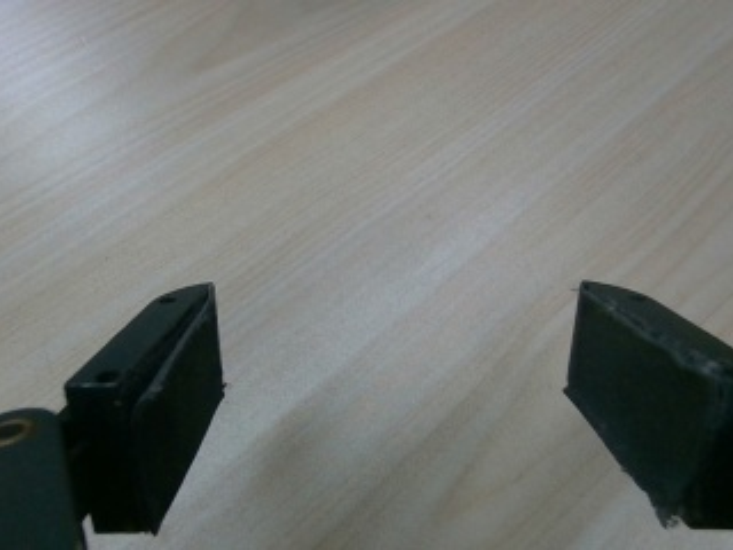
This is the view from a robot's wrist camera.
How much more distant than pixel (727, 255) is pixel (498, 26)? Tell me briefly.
5.8 cm, approximately.

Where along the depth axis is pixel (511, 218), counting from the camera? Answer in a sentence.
That's 16.4 cm.

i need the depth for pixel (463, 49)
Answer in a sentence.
It's roughly 20.7 cm from the lens.

